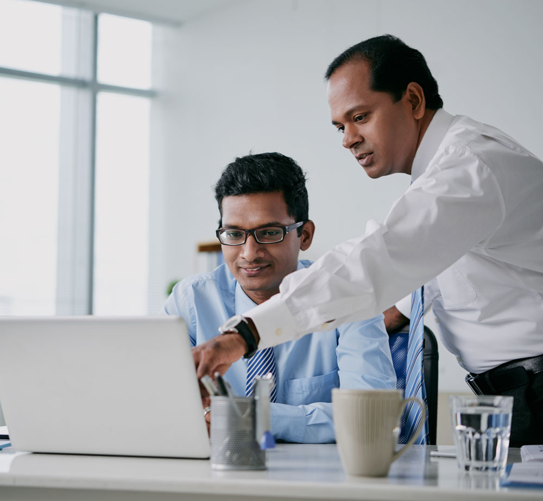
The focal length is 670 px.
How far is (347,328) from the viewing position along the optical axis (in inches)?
65.4

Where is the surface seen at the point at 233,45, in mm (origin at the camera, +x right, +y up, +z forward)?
(-296, 1605, 5254)

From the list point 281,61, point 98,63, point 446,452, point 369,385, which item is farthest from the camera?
point 98,63

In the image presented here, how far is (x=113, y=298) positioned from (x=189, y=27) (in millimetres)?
2379

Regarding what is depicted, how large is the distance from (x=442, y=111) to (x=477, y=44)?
216 centimetres

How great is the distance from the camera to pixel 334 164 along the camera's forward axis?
438 cm

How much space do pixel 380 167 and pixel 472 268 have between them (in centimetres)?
34

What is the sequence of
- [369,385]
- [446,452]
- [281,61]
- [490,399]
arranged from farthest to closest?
[281,61] > [369,385] > [446,452] > [490,399]

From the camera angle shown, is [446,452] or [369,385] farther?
[369,385]

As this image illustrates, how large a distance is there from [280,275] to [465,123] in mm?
598

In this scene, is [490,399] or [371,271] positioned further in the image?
[371,271]

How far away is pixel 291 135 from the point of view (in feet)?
15.5

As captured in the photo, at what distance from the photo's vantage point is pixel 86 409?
3.56ft

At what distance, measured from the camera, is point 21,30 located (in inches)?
213

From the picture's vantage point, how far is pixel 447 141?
141cm

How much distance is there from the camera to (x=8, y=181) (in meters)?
5.26

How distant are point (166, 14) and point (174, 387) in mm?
5219

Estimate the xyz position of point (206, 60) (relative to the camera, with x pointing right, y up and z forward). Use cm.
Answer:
(-53, 156, 550)

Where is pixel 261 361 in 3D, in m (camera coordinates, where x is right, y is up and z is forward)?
(-0.02, -0.27, 1.60)

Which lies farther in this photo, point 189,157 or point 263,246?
point 189,157

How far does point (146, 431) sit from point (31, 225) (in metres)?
4.63

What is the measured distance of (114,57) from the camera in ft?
19.1

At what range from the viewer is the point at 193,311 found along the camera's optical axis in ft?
5.97
